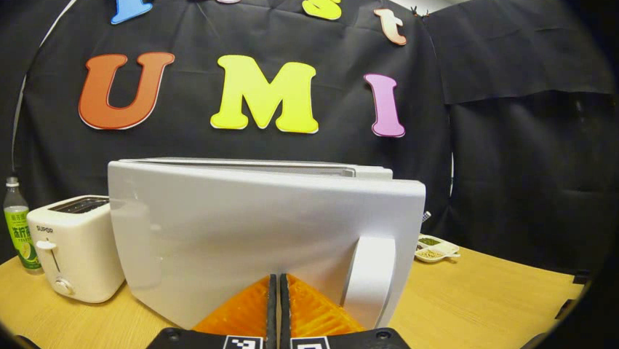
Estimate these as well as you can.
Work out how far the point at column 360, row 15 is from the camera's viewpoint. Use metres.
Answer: approximately 0.846 metres
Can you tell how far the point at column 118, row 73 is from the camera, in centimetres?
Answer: approximately 48.2 centimetres
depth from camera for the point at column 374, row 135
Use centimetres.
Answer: approximately 83.0 centimetres
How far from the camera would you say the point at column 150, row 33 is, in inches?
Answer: approximately 20.2 inches
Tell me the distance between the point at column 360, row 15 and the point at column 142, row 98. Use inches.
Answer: approximately 39.9 inches
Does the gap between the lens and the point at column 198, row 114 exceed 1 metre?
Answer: no
